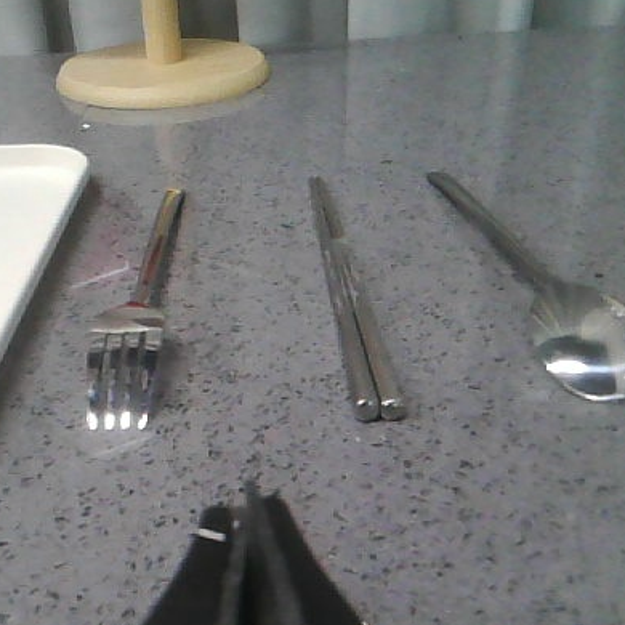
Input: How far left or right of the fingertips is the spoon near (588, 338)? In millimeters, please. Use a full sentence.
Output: The side offset from the fingertips to the spoon near (588, 338) works out to 111 millimeters to the right.
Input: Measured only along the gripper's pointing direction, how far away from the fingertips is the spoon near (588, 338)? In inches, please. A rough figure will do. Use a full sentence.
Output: Projected onto the approach axis, the distance from the fingertips to the spoon near (588, 338) comes to 6 inches.
